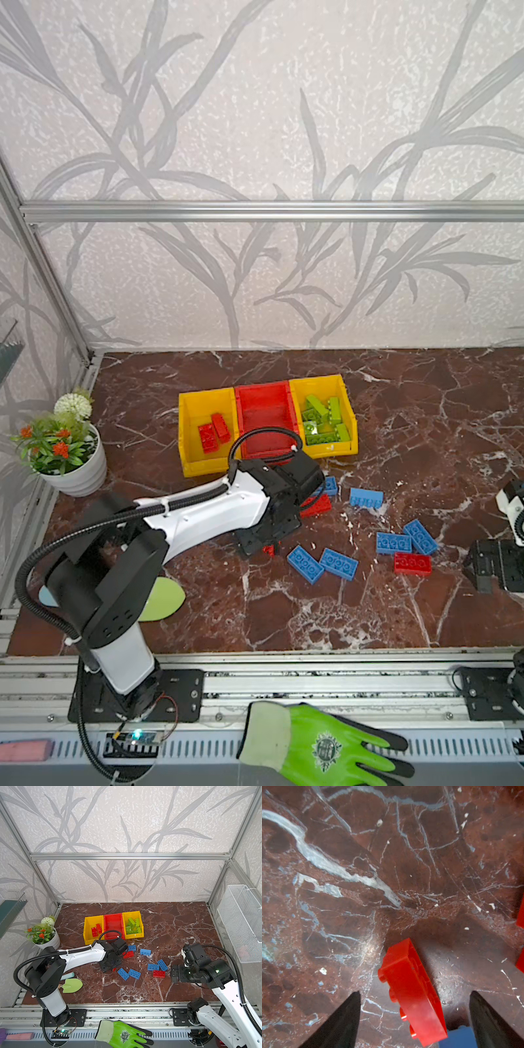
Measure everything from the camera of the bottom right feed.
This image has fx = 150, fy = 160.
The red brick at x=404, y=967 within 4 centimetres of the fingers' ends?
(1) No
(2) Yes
(2) Yes

